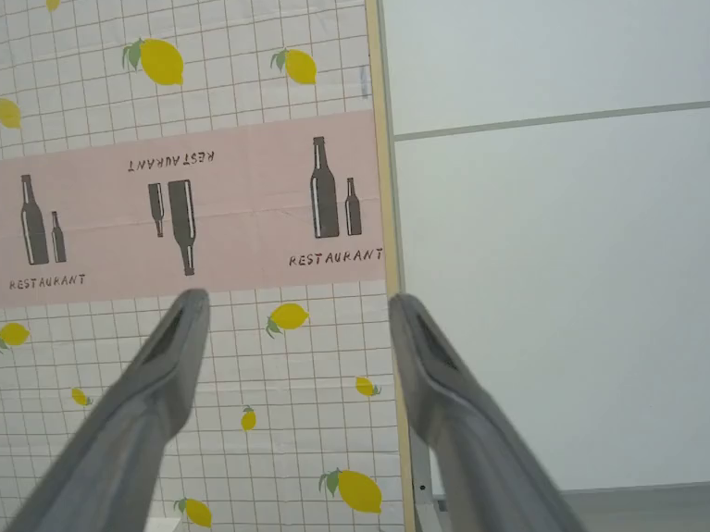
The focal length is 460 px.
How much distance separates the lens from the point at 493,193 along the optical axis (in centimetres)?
99.6

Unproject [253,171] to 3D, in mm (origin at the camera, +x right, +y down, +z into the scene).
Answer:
(-187, -174, 827)

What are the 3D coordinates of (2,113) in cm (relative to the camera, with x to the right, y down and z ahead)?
(-70.1, -30.7, 80.8)

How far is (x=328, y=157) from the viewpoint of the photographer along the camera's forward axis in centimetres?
82.4

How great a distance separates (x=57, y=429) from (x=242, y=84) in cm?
80.0

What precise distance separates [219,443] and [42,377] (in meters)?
0.403

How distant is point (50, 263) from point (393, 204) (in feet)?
2.274

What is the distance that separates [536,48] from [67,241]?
39.72 inches

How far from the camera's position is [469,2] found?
94.4 cm

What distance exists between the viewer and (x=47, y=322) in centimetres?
85.4

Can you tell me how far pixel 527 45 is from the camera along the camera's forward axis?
0.956m

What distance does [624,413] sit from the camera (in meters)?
1.045

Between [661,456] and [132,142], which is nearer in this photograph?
[132,142]

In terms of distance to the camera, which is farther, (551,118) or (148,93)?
(551,118)

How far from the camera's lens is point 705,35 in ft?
3.136

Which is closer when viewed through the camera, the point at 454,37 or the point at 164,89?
the point at 164,89

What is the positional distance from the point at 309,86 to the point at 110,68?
1.263 feet

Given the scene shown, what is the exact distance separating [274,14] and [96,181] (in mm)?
459

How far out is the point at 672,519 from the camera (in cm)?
104.3

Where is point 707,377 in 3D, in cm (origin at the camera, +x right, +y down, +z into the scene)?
(71.6, 22.7, 103.6)

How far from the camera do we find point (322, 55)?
2.653 feet
